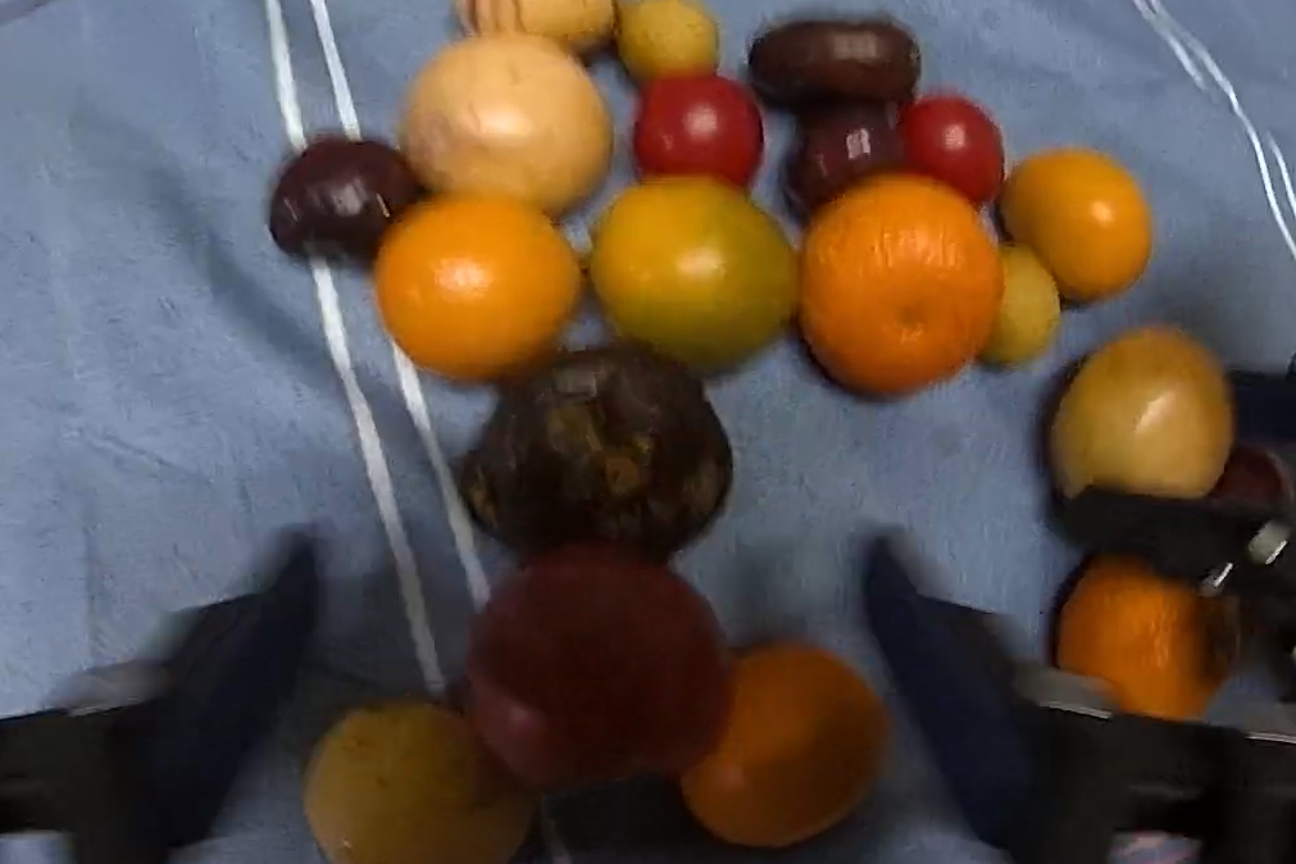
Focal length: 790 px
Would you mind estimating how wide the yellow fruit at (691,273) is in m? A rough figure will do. 0.04
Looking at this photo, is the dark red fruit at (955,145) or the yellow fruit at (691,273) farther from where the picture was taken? dark red fruit
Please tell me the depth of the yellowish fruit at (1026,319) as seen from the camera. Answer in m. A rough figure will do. 0.16
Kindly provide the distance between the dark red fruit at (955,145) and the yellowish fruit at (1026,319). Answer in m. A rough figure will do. 0.04
